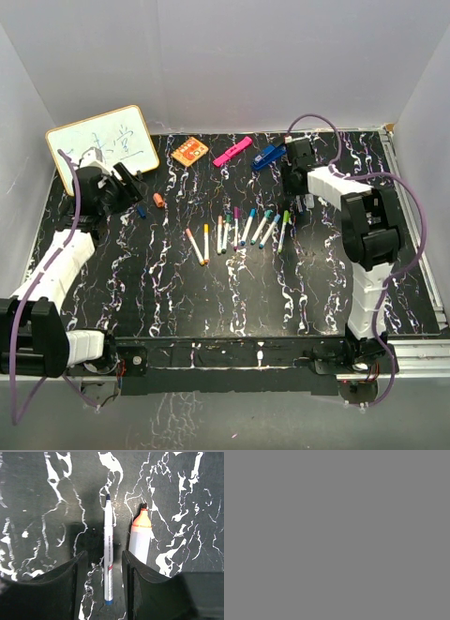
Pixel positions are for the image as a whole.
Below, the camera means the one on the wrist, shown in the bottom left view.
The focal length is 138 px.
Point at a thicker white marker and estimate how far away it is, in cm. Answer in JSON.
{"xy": [140, 541], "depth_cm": 15.6}
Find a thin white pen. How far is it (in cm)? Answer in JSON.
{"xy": [108, 540], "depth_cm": 15.7}
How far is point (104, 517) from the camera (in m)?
0.158
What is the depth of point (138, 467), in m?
0.150
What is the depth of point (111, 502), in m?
0.155
